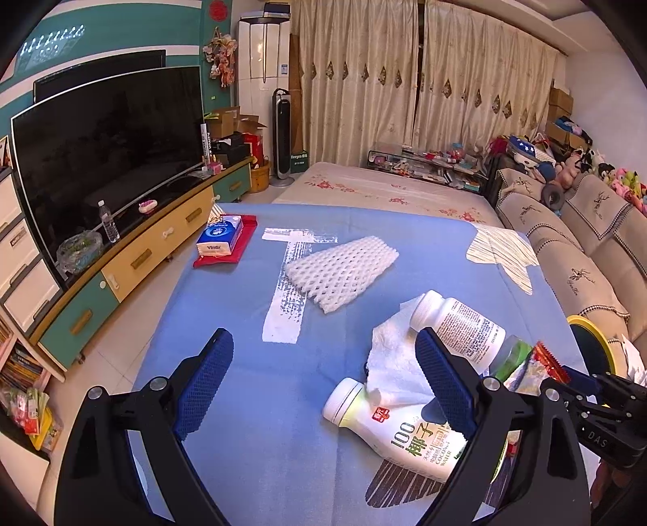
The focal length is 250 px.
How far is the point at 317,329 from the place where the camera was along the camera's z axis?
0.854 feet

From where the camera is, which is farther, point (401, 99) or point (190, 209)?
point (401, 99)

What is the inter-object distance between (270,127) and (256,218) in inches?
85.86

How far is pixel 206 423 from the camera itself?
0.171 meters

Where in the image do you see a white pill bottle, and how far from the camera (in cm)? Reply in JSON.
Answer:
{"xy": [457, 324], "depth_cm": 17.5}

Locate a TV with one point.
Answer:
(109,162)

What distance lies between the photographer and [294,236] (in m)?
0.389

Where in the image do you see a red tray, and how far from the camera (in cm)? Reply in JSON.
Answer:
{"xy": [242, 242], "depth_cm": 36.4}

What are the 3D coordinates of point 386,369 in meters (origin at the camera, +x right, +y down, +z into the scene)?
(0.054, 0.084, 0.187)

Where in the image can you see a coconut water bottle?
(404, 433)

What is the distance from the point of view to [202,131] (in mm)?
1529

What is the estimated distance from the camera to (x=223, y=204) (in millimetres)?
424

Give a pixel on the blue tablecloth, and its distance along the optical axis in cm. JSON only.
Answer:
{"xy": [251, 389], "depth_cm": 20.3}

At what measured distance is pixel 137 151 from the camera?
3.725 feet

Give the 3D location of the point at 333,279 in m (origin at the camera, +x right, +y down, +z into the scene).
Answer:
(0.015, 0.015, 0.294)

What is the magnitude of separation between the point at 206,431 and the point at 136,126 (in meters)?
1.704

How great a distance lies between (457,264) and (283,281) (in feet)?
0.874

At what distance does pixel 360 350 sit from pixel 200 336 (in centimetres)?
17.3

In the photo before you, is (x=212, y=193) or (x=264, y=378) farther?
(x=212, y=193)

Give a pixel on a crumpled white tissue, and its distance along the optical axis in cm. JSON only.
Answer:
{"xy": [396, 356], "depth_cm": 20.0}

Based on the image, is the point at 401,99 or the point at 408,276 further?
the point at 401,99

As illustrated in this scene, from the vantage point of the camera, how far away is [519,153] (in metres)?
1.516

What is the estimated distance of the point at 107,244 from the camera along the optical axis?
920mm
